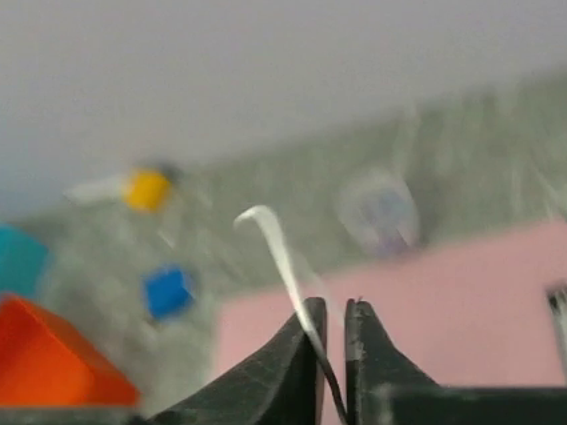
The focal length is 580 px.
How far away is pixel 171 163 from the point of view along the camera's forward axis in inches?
26.75

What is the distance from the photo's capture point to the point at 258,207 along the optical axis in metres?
0.562

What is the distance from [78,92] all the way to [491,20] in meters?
0.401

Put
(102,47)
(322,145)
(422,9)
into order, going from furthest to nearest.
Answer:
(322,145), (102,47), (422,9)

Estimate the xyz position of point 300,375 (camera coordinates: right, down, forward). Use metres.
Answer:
(0.003, 0.030, 0.105)

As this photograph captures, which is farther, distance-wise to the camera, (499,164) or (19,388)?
(19,388)

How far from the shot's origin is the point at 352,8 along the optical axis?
1.609 ft

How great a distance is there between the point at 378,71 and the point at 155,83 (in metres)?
0.216

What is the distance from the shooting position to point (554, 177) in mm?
451

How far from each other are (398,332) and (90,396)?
26.0 centimetres

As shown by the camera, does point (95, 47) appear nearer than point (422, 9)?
No

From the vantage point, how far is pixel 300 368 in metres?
0.105

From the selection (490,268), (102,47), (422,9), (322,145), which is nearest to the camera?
(490,268)

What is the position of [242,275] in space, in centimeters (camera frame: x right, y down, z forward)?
(-3.7, 6.0, 55.5)

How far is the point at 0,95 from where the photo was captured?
0.625m

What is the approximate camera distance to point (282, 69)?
551 millimetres

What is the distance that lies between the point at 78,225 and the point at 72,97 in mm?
172

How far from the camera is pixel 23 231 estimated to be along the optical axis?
0.771 meters

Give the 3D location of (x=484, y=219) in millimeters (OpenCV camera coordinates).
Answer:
(166, 5, 461)

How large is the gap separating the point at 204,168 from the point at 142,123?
0.269 feet

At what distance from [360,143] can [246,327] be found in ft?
0.692

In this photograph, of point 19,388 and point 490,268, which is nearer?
point 490,268

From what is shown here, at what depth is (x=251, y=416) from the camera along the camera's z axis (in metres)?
0.075
